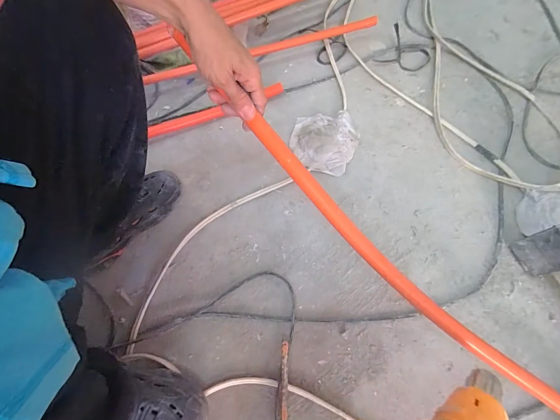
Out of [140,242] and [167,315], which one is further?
[140,242]

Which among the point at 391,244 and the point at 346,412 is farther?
the point at 391,244

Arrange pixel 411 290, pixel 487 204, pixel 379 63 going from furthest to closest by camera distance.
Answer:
pixel 379 63, pixel 487 204, pixel 411 290

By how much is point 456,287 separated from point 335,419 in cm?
32.2

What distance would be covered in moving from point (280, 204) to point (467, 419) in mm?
444

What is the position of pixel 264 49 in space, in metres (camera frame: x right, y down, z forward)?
(-0.044, -0.451, 0.775)

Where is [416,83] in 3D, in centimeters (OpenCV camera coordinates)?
(36.8, -33.9, 73.9)

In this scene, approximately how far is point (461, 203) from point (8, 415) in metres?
0.701

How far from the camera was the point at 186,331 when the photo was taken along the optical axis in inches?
20.55

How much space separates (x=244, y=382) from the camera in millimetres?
479

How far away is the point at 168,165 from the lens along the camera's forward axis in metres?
0.682

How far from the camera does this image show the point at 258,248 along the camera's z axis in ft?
1.896

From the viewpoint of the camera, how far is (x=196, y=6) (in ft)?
0.985

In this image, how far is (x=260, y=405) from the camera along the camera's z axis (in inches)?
18.51

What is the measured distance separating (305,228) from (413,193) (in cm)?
24.8

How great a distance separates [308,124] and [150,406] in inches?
25.26

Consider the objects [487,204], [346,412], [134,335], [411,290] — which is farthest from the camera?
[487,204]

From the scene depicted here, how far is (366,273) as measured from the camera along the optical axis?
0.540m

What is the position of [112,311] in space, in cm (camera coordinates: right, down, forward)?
(-33.1, 20.1, 54.4)

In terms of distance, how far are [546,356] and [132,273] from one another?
2.592 feet

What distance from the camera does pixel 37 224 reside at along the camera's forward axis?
423 mm

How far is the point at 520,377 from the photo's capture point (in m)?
0.403

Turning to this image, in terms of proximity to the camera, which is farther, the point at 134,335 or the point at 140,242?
the point at 140,242
